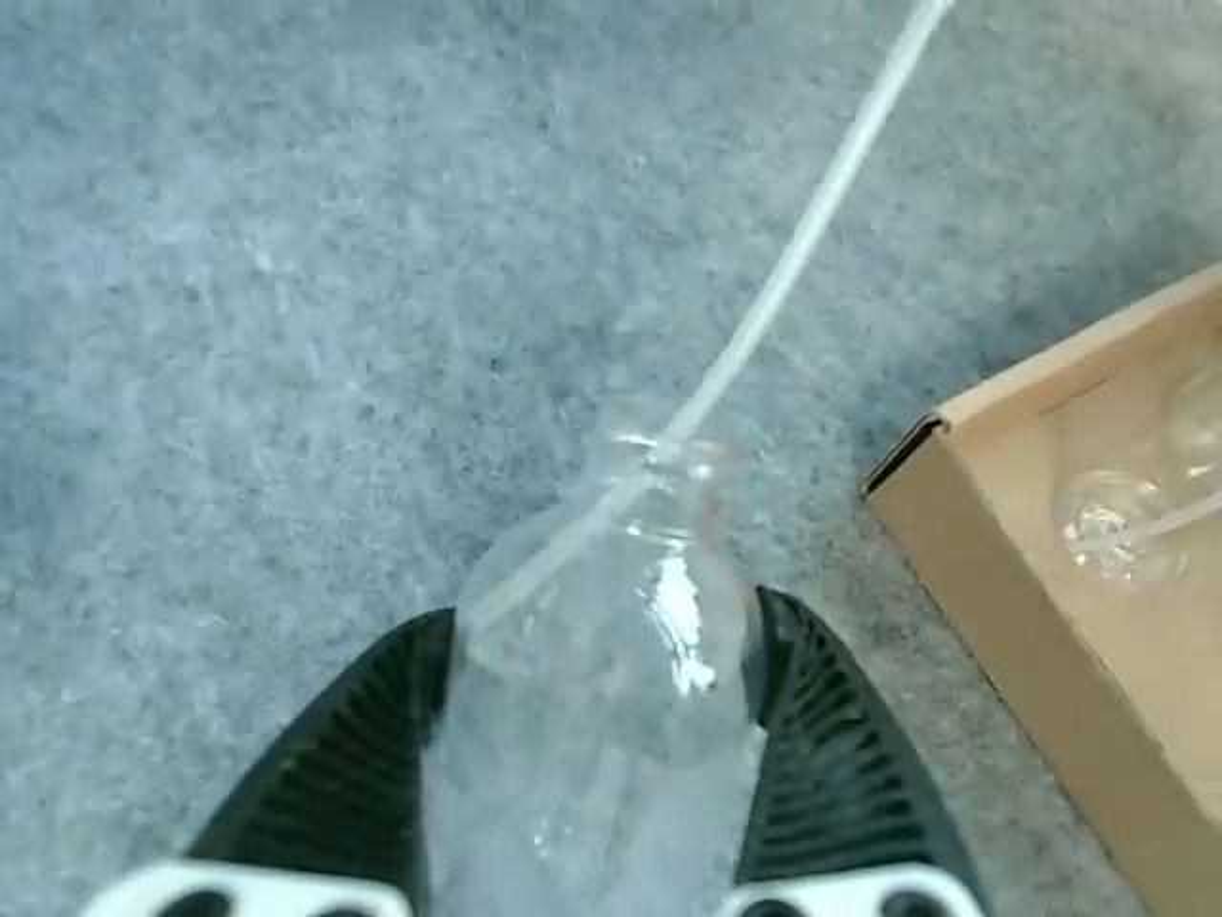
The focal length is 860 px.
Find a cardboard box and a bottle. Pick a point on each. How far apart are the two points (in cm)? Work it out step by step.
Cardboard box: pixel (1104, 669), depth ≈ 17.2 cm
Bottle: pixel (600, 717), depth ≈ 11.8 cm
Difference in the image plane ≈ 9.9 cm
Depth difference = 17.2 − 11.8 = 5.4 cm
Total distance = √(difference in the image plane² + depth difference²) = √(9.9² + 5.4²) = 11.3 cm
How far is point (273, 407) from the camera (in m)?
0.208
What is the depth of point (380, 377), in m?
0.216
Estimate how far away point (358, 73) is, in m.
0.259
